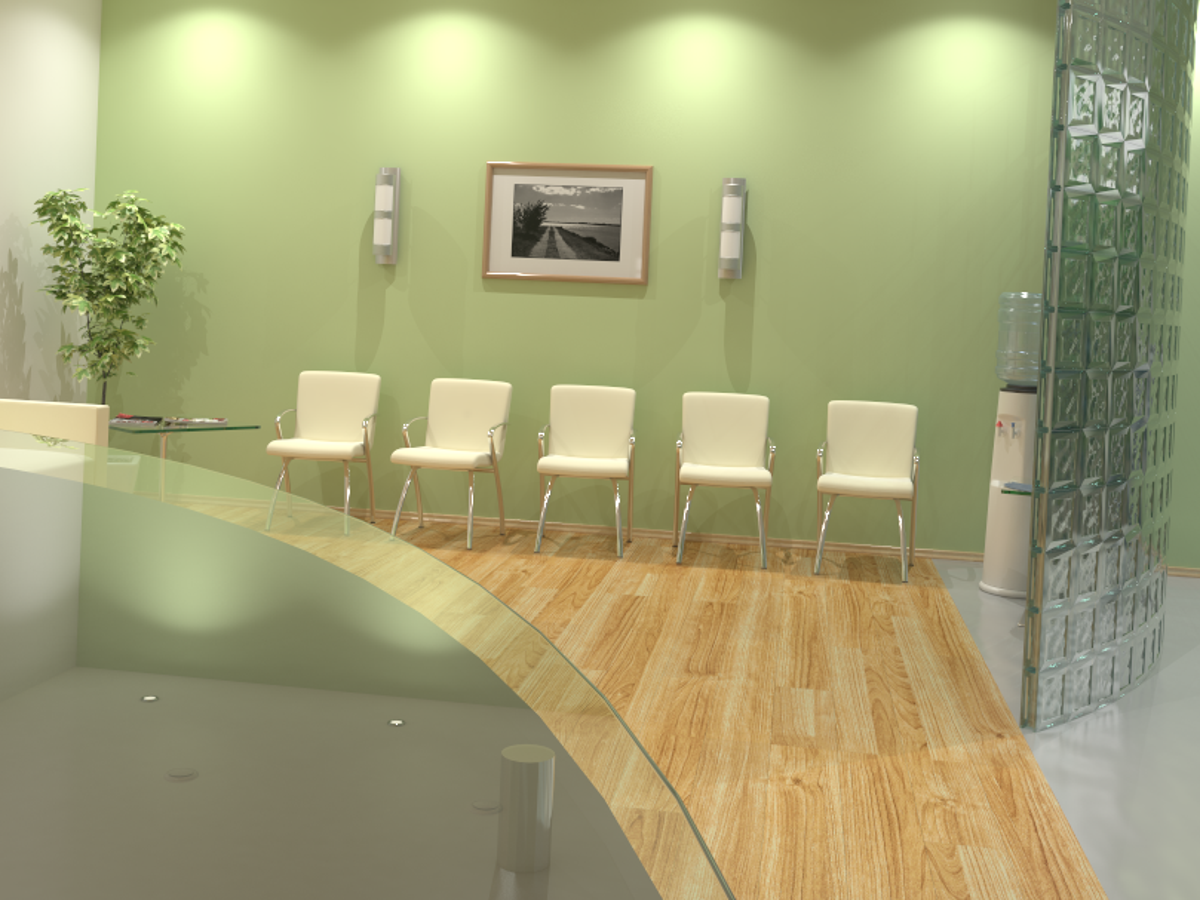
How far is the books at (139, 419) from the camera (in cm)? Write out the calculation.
Edge pixels: (112, 419), (162, 419)
Actual span ~ 26.9 cm
Apparent span = 162 - 112 = 50 px
Focal length ~ 1320 px
Depth = focal length * actual span / apparent span = 1320 * 26.9 / 50 = 710.2 cm
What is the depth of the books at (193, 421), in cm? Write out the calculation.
Edge pixels: (165, 421), (228, 421)
Actual span ~ 34.0 cm
Apparent span = 228 - 165 = 63 px
Depth = focal length * actual span / apparent span = 1320 * 34.0 / 63 = 712.4 cm
